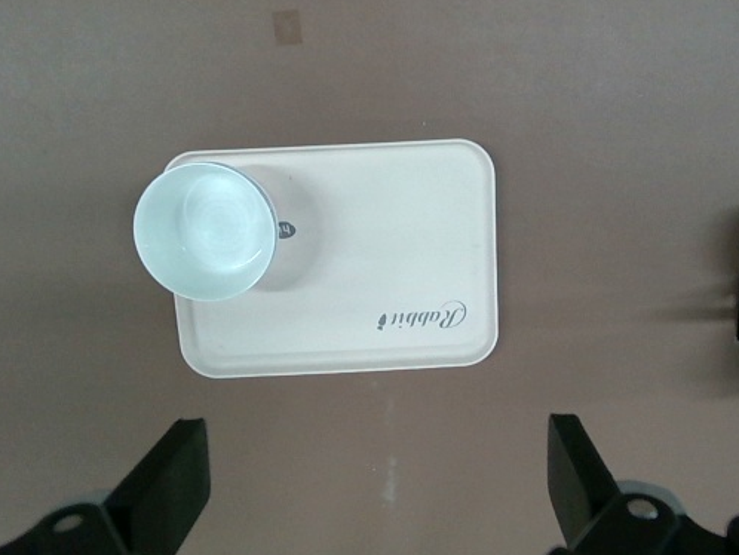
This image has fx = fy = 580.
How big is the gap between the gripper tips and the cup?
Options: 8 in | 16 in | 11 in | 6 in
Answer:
16 in
